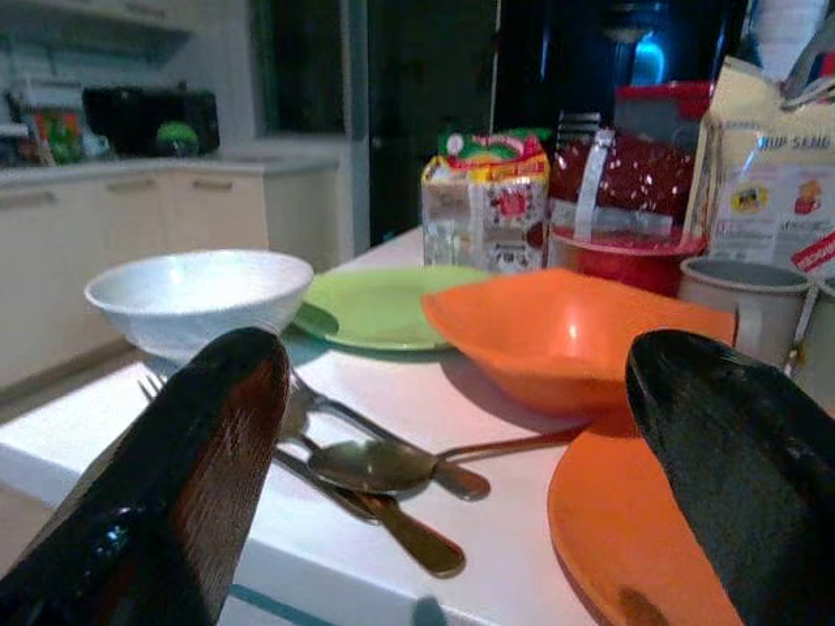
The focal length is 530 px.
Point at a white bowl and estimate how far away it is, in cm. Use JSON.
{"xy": [218, 283], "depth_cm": 44.3}
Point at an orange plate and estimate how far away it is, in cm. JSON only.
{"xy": [598, 528], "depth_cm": 23.0}
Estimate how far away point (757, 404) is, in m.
0.070
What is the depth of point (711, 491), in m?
0.077
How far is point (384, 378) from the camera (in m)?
0.374
